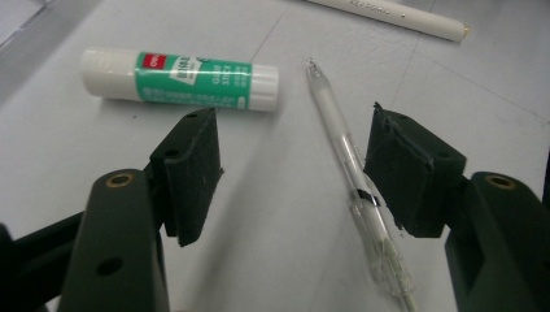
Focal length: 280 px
Q1. So how far is point column 282, row 22 from point column 349, row 94 in centimetres?
A1. ~6.6 centimeters

Q2. Measured from the camera, is point column 496, row 39 farther than point column 326, row 95?
A2. Yes

Q3. Give me the depth of point column 349, row 94. [centimetres]
A3. ~17.8 centimeters

